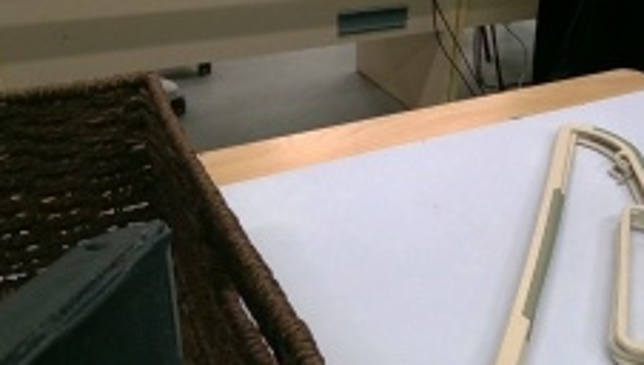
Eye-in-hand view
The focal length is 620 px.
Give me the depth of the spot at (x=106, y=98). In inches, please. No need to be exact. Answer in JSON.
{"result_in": 14}
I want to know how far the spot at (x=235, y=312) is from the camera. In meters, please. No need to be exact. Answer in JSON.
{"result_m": 0.26}
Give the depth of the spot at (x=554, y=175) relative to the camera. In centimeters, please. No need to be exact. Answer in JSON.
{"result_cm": 48}
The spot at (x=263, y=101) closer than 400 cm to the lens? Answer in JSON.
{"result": true}
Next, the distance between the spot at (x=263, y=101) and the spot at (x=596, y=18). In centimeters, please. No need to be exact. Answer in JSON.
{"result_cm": 110}
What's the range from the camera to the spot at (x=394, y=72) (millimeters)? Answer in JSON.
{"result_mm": 2093}
